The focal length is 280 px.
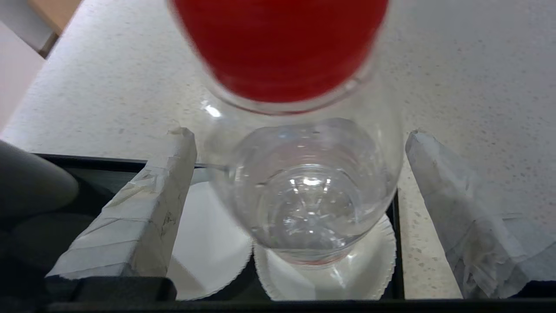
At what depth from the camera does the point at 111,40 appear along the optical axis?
340mm

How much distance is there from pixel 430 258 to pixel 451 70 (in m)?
0.182

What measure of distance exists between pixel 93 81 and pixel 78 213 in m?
0.172

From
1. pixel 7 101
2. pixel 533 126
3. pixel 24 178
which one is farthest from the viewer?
pixel 7 101

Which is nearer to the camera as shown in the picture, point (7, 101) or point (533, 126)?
point (533, 126)

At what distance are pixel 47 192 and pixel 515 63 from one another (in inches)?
16.00

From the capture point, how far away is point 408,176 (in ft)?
0.741

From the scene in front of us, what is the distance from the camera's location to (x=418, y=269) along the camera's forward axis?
19.9 centimetres

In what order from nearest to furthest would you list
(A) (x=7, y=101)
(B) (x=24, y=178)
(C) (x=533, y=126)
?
(B) (x=24, y=178), (C) (x=533, y=126), (A) (x=7, y=101)

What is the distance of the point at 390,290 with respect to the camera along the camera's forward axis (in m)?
0.195

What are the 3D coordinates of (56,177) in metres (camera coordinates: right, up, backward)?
(-0.157, -0.014, -0.193)

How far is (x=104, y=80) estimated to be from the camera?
0.314 metres

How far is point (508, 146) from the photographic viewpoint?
234 mm

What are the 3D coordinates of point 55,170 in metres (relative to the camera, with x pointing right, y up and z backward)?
(-0.160, -0.009, -0.197)

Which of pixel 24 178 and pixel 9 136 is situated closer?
pixel 24 178

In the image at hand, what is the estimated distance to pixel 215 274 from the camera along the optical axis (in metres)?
0.210

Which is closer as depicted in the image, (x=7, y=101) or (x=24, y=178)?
(x=24, y=178)

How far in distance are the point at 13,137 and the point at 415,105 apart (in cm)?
40.7

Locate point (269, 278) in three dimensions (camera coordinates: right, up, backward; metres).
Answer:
(-0.007, -0.085, -0.195)

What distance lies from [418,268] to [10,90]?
1.445 m

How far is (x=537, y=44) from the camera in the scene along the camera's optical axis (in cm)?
27.4

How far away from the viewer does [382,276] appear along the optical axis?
190mm

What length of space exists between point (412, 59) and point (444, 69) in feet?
0.101
